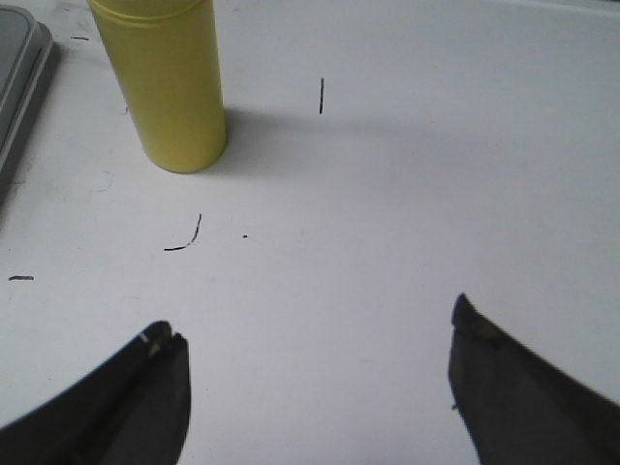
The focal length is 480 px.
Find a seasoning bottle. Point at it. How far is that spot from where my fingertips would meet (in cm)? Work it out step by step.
Where the fingertips would meet: pixel (319, 352), depth ~ 11.7 cm
Seasoning bottle: pixel (171, 83), depth ~ 27.8 cm
Forward = object depth - fingertip depth = 27.8 - 11.7 = 16.1 cm
Right of the fingertips ~ -8.1 cm
Down from the fingertips ~ -11.2 cm
Total distance = sqrt(forward**2 + right**2 + down**2) = sqrt(16.1**2 + (-8.1)**2 + (-11.2)**2) = 21.2 cm
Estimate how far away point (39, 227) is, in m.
0.333
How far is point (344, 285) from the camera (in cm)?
33.6
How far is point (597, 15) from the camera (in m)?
0.488
